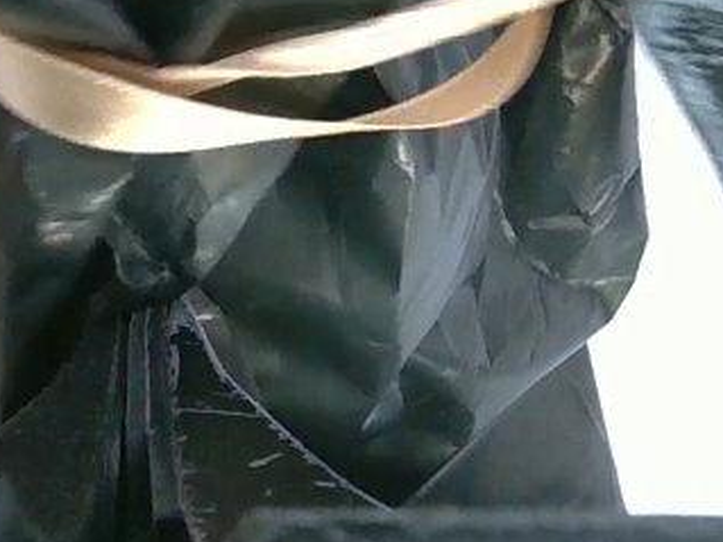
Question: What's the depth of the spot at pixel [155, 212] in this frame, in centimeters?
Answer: 12.4 cm

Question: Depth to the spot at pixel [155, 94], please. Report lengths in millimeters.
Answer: 101 mm

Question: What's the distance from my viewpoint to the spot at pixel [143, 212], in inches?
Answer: 4.9 in

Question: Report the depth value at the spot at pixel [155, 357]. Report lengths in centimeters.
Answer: 12.2 cm

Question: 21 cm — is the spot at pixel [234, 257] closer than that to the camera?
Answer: yes

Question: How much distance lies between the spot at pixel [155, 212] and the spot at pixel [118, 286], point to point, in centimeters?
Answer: 1.2 cm

